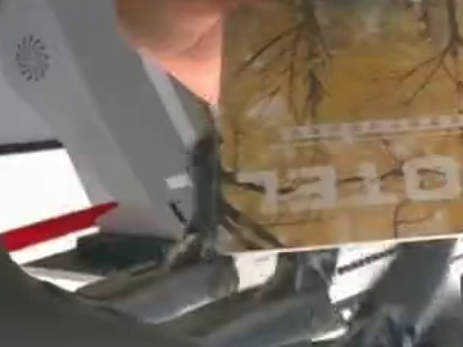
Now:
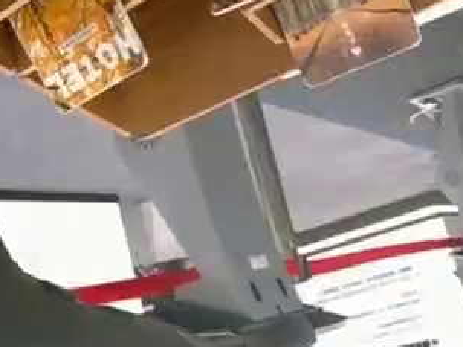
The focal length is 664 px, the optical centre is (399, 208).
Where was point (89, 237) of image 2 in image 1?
[40, 187]
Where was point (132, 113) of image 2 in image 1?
out of view
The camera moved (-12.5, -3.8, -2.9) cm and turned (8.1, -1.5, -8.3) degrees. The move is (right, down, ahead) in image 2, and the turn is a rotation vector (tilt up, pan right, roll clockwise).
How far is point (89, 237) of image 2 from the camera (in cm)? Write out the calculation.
In image 1: (40, 187)
Lens distortion: small
With the camera's turn undone = (40, 187) rotated by (-8.1, 1.5, 8.3) degrees = (62, 231)
Disparity in x = 62 - 89 = -27 px
Pixels from centre = 62 - 399 = -337 px
Depth = (focal length * move right - pixels from centre * move ahead) / disparity = (664 * (-12.5) - (-337) * (-2.9)) / (-27) = (-8300 - 977.3) / (-27) = -9277.3 / (-27) = 343.6 cm
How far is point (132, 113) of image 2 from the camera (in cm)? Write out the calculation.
In image 1: out of view, so can't triangulate
Depth by eye ~ 31.4 cm
